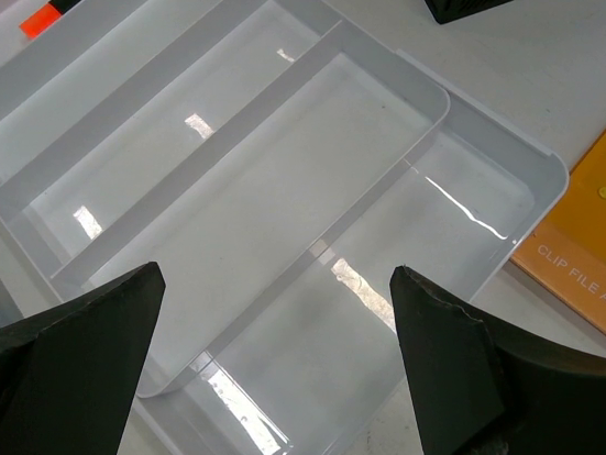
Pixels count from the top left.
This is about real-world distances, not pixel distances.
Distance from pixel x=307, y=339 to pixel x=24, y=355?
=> 0.209 meters
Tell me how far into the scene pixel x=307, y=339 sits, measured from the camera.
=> 0.270 meters
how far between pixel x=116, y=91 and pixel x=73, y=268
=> 0.128 meters
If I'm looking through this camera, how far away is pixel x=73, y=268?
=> 0.274 meters
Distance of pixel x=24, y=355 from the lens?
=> 0.074 meters
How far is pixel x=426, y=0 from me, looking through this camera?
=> 0.339 meters
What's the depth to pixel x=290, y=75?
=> 0.304 meters
